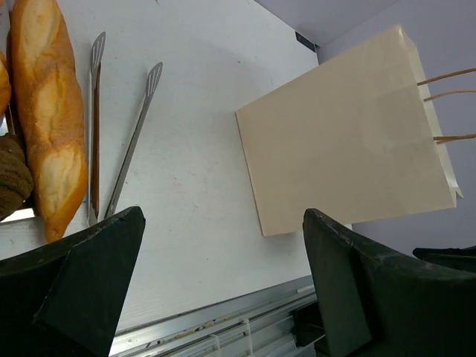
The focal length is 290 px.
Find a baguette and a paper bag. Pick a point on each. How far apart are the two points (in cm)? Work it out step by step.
Baguette: pixel (47, 89), depth ≈ 31.2 cm
Paper bag: pixel (339, 143), depth ≈ 45.7 cm
Offset across the image ≈ 37.0 cm
Depth offset = 45.7 - 31.2 = 14.5 cm
Straight-line distance = √(offset across the image² + depth offset²) = √(37.0² + 14.5²) = 39.7 cm
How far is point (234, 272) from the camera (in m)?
0.505
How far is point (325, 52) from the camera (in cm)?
98.7
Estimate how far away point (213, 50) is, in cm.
59.5
